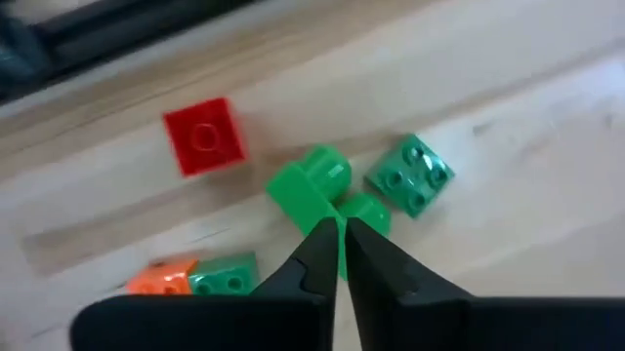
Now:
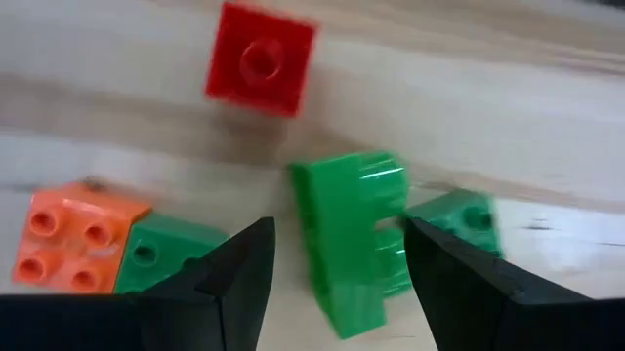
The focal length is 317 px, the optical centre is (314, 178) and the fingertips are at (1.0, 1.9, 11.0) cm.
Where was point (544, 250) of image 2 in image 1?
[495, 142]
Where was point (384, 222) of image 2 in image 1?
[346, 194]
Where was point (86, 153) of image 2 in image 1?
[142, 247]
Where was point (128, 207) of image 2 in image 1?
[181, 266]
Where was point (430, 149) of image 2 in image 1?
[360, 120]
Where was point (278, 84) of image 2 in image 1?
[223, 144]
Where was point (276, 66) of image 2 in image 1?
[215, 135]
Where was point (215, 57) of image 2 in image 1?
[177, 151]
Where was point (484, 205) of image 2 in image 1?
[414, 141]
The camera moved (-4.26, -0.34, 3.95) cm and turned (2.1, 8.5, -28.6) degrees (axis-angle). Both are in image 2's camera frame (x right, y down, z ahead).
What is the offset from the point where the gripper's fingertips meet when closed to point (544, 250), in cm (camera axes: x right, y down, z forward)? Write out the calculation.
Same point in image 1: (495, 142)
Lens distortion: small
With the camera's turn undone = (495, 142) rotated by (-2.1, -8.5, 28.6) degrees = (432, 229)
Shift in x = 432 - 544 = -112 px
Pixels from centre = 432 - 314 = 118 px
Depth = (focal length * move right - pixels from centre * move ahead) / shift = (317 * (-4.26) - 118 * 3.95) / (-112) = (-1350.42 - 466.1) / (-112) = -1816.52 / (-112) = 16.2 cm
Right of the camera = (x - centre x) * depth / focal length = (544 - 314) * 16.2 / 317 = 11.8 cm
Down from the camera = (y - centre y) * depth / focal length = (250 - 178) * 16.2 / 317 = 3.7 cm
Offset = (right, down, depth) - fingertips = (11.8, 3.7, 16.2) - (1.0, 1.9, 11.0) = (10.8, 1.8, 5.2) cm
Between the fingers? no
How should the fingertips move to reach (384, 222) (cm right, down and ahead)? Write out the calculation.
Same point in image 1: (346, 194)
Lens distortion: small
With the camera's turn undone = (346, 194) rotated by (-2.1, -8.5, 28.6) degrees = (286, 207)
Shift in x = 286 - 384 = -98 px
Pixels from centre = 286 - 314 = -28 px
Depth = (focal length * move right - pixels from centre * move ahead) / shift = (317 * (-4.26) - (-28) * 3.95) / (-98) = (-1350.42 - (-110.6)) / (-98) = -1239.82 / (-98) = 12.7 cm
Right of the camera = (x - centre x) * depth / focal length = (384 - 314) * 12.7 / 317 = 2.8 cm
Down from the camera = (y - centre y) * depth / focal length = (222 - 178) * 12.7 / 317 = 1.8 cm
Offset = (right, down, depth) - fingertips = (2.8, 1.8, 12.7) - (1.0, 1.9, 11.0) = (1.8, -0.1, 1.7) cm
Between the fingers? no
